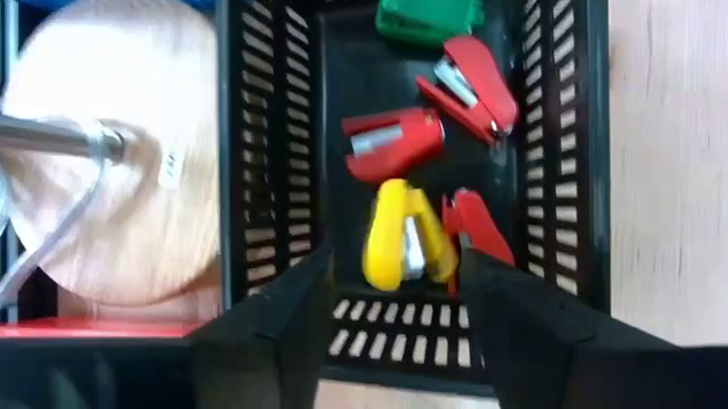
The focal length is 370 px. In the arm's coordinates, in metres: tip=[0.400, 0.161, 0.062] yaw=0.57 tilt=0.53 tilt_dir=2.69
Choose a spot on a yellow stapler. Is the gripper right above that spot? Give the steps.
Yellow stapler: at (407, 248)
Going straight down, the gripper lands at: (412, 268)
Error right in the image ≈ -0.002 m
Error up in the image ≈ 0.007 m
Image right, in the arm's axes = (cos(yaw), sin(yaw)) = (cos(0.57), sin(0.57)) = (0.842, 0.540)
Image up, in the arm's axes = (-sin(yaw), cos(yaw)) = (-0.540, 0.842)
Move = error right × image right + error up × image up = -0.002 × (0.842, 0.540) + 0.007 × (-0.540, 0.842) = (-0.005, 0.005) m
New position = tip + move = (0.400, 0.161) + (-0.005, 0.005) = (0.395, 0.166) m
Distance to move = √((-0.005)² + 0.005²) = 0.007 m
Lined up (within 0.02 m)? 0.007 < 0.02, so yes
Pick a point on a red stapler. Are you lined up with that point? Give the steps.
Red stapler: at (484, 109)
Going straight down, the gripper lands at: (412, 268)
Error right in the image ≈ 0.026 m
Error up in the image ≈ 0.057 m
Image right, in the arm's axes = (cos(yaw), sin(yaw)) = (cos(0.57), sin(0.57)) = (0.842, 0.540)
Image up, in the arm's axes = (-sin(yaw), cos(yaw)) = (-0.540, 0.842)
Move = error right × image right + error up × image up = 0.026 × (0.842, 0.540) + 0.057 × (-0.540, 0.842) = (-0.009, 0.062) m
New position = tip + move = (0.400, 0.161) + (-0.009, 0.062) = (0.391, 0.223) m
Distance to move = √((-0.009)² + 0.062²) = 0.063 m
Lined up (within 0.02 m)? 0.063 ≥ 0.02, so no
